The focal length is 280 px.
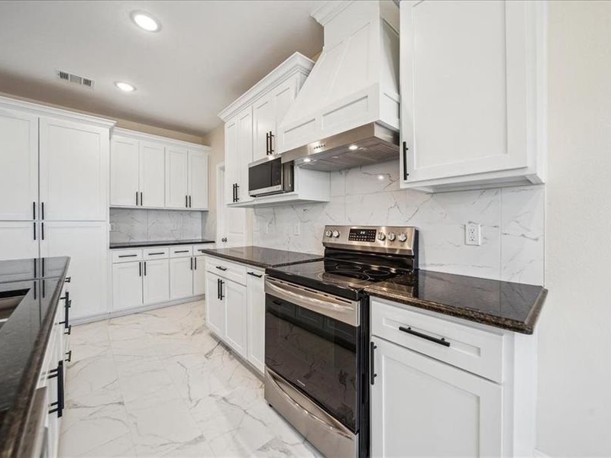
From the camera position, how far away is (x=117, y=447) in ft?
5.24

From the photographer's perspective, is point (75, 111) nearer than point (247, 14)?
No

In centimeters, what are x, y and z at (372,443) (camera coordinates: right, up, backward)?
(32, -104, -136)

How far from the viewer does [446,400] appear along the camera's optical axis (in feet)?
3.61

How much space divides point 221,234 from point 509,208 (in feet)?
12.5

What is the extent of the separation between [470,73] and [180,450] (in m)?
2.43

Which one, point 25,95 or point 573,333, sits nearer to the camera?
point 573,333

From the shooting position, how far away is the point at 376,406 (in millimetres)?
1330

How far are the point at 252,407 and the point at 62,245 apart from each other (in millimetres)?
2960

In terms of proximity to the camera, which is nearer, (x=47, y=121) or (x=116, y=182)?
(x=47, y=121)

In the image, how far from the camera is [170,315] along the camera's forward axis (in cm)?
376

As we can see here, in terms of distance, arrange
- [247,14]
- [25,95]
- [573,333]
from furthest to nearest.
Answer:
[25,95], [247,14], [573,333]

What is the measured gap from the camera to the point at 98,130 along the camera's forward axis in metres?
3.51

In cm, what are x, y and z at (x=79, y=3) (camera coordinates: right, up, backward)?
(-160, 160, -202)

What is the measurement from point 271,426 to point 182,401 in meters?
0.70

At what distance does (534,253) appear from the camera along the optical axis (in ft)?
4.49

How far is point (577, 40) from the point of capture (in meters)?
1.25

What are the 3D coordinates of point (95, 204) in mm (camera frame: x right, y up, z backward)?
(-2574, 296, -3505)

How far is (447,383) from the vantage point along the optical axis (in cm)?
109

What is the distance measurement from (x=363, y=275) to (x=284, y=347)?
684mm

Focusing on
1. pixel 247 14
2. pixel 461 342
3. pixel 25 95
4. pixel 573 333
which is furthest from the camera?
pixel 25 95

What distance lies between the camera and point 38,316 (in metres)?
0.92

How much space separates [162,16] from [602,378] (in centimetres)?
340
